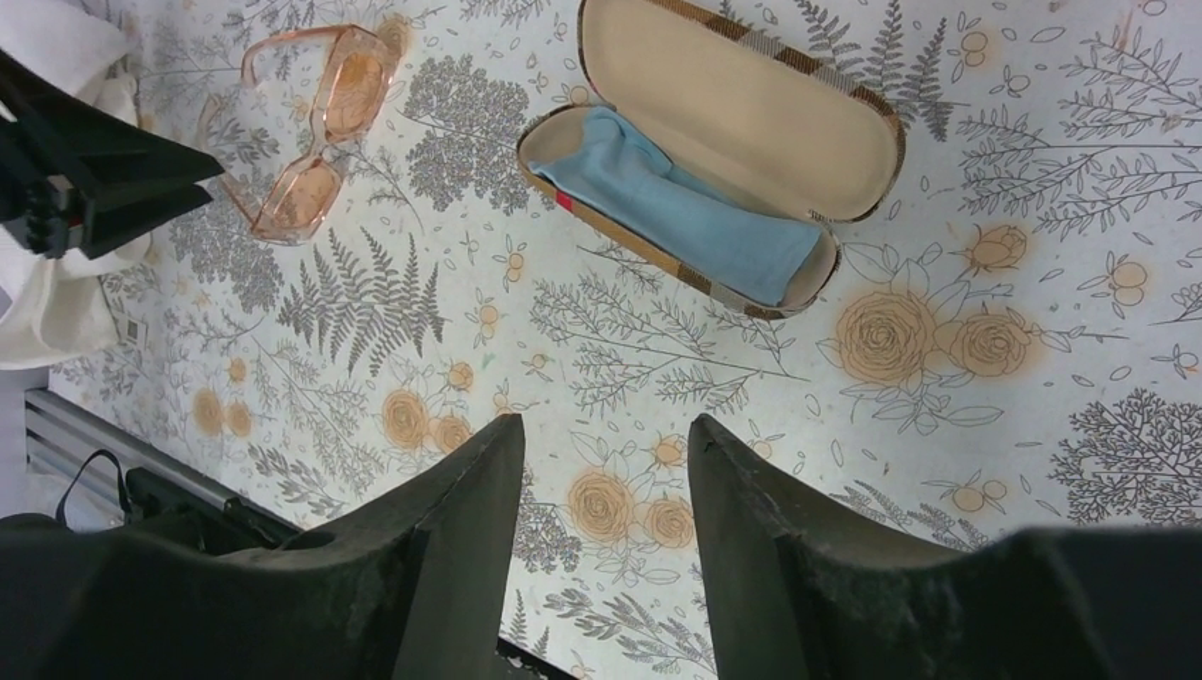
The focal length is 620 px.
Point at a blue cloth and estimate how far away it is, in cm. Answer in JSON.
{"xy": [740, 247], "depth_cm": 27.0}
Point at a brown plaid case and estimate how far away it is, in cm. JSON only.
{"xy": [732, 298], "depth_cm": 25.1}
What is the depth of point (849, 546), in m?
0.07
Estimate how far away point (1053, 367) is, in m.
0.24
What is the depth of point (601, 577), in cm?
34.6
